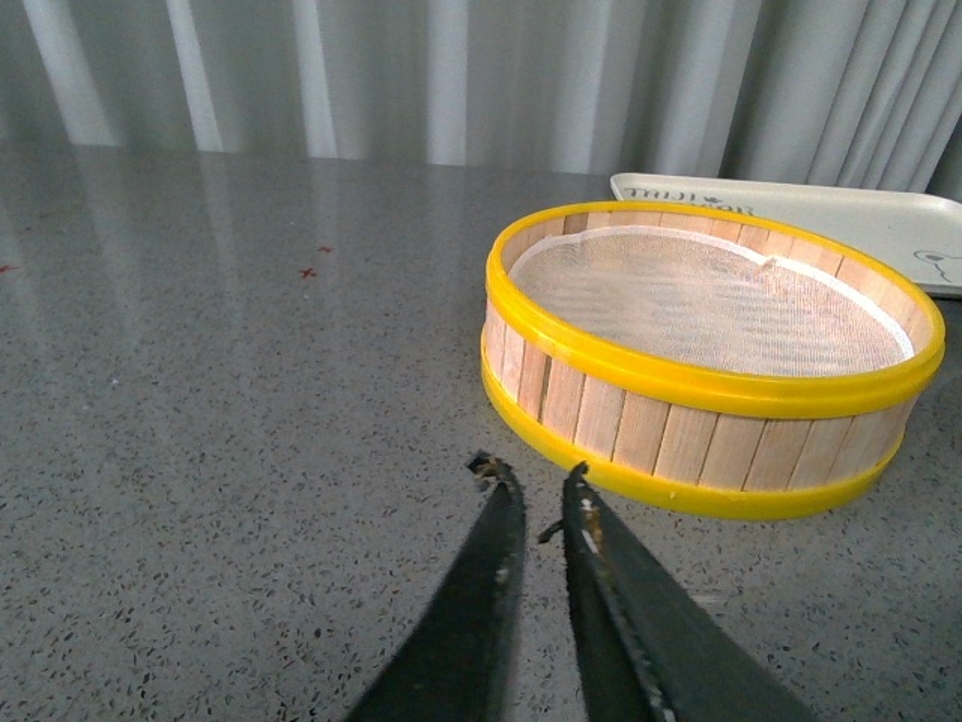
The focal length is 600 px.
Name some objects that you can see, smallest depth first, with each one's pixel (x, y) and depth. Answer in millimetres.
- yellow rimmed wooden tray: [669, 433], 237 mm
- white rectangular tray: [917, 235], 603 mm

